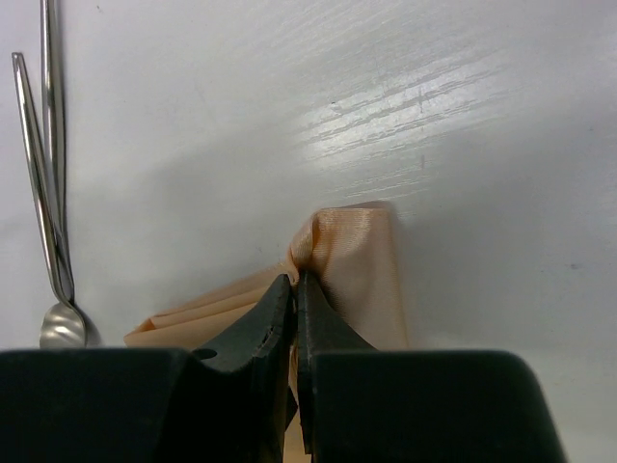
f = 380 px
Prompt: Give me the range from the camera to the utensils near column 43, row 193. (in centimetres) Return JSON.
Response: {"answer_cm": 22.6}

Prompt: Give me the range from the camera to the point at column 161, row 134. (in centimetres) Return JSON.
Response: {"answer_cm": 16.4}

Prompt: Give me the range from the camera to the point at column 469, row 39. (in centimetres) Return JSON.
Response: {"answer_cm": 9.9}

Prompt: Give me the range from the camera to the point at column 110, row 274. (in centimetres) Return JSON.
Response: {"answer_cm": 22.4}

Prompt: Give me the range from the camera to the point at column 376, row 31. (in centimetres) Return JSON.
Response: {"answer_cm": 10.9}

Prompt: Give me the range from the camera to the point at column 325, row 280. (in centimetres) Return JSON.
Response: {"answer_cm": 14.1}

